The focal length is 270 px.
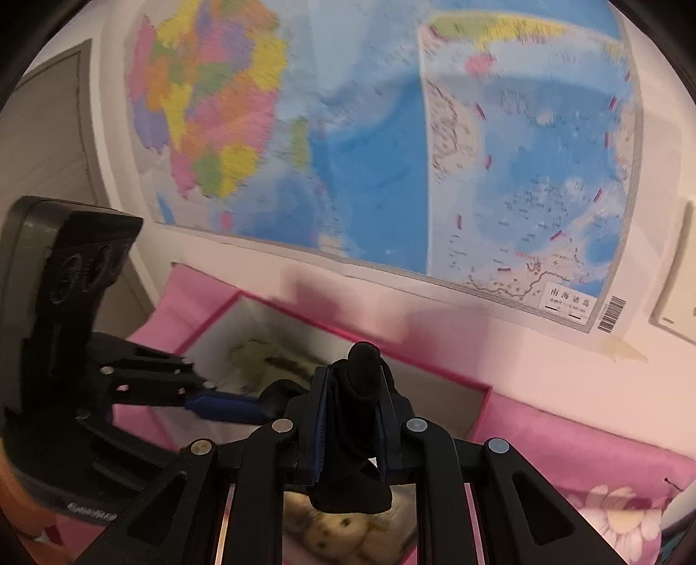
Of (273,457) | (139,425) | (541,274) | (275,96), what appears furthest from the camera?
(139,425)

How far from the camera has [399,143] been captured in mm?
145

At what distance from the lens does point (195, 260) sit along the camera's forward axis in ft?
1.614

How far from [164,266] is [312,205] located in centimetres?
80.2

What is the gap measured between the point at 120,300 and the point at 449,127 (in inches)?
62.89

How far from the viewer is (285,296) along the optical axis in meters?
0.338

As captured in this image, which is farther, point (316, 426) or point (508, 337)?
point (508, 337)

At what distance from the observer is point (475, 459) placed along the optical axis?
2.56 inches

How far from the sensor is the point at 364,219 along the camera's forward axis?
0.197 m

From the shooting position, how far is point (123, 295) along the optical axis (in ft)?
3.496

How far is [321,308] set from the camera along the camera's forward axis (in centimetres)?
30.5

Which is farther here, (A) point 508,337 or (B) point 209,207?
(B) point 209,207

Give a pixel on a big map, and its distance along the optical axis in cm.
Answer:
[392,152], 15.2 cm

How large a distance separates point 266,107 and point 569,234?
24.6 cm

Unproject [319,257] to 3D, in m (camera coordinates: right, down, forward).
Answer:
(-0.029, -0.044, 0.255)

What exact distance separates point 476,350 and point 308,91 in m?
0.242

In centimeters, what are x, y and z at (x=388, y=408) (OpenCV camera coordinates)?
(1.3, 3.6, 8.8)

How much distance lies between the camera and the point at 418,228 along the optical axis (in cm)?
17.5

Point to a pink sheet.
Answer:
(587, 439)
